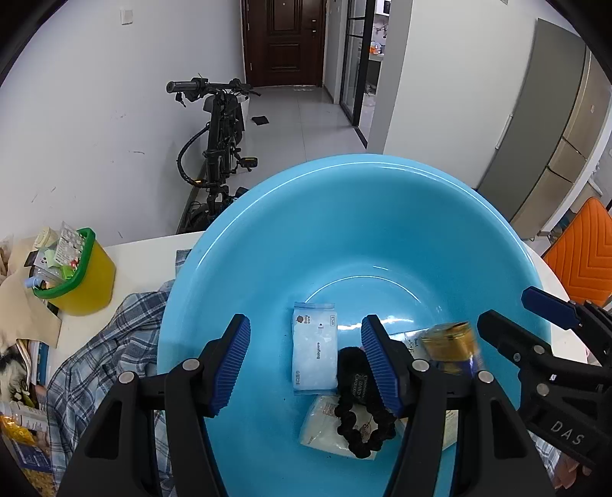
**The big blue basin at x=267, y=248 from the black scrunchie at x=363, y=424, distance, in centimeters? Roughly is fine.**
17

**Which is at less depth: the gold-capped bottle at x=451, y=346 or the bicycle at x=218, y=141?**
gold-capped bottle

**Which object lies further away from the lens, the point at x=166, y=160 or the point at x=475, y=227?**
point at x=166, y=160

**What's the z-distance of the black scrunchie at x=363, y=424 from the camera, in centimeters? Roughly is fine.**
16

